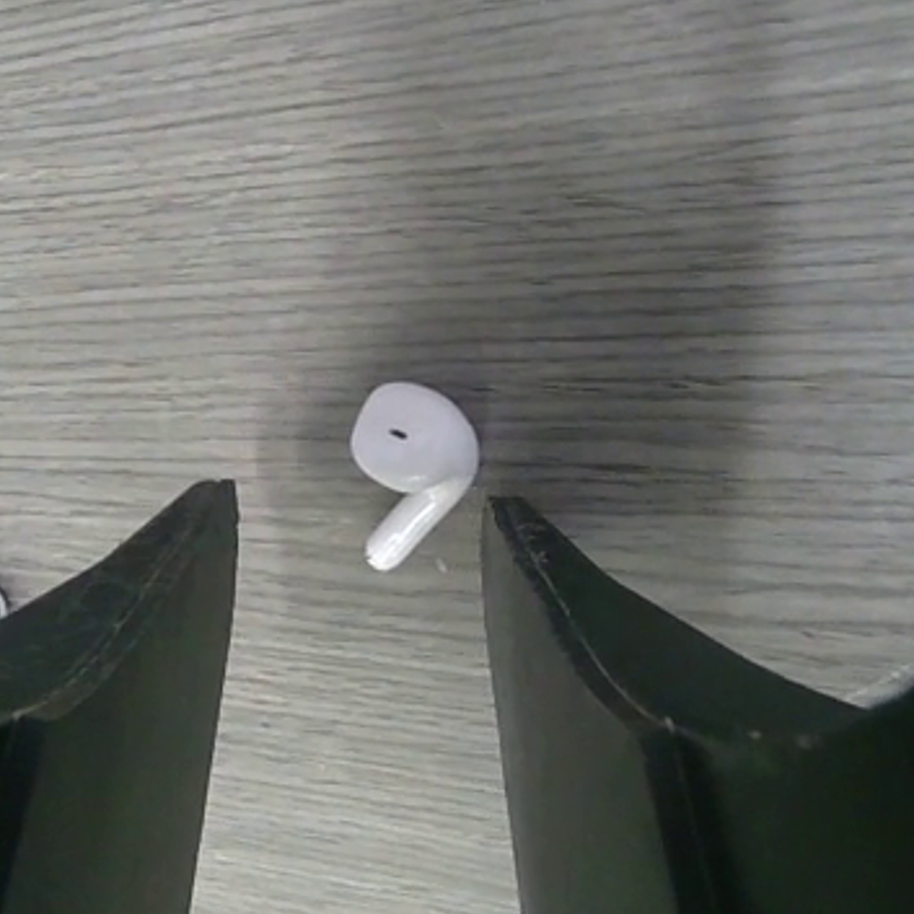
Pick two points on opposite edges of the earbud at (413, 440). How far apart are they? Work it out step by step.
True span ≈ 2.2 cm
Opposite edges: (405, 384), (426, 532)
Span in the image = sqrt((426 - 405)^2 + (532 - 384)^2) = 149 px
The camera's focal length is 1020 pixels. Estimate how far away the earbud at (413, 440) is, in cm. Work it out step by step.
Depth = focal length * true span / span in the image = 1020 * 2.2 / 149 = 15.1 cm
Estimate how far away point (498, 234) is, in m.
0.138
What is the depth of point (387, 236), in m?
0.143
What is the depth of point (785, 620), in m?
0.140
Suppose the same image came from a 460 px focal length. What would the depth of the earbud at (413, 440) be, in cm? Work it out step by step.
Depth = focal length * true span / span in the image = 460 * 2.2 / 149 = 6.8 cm
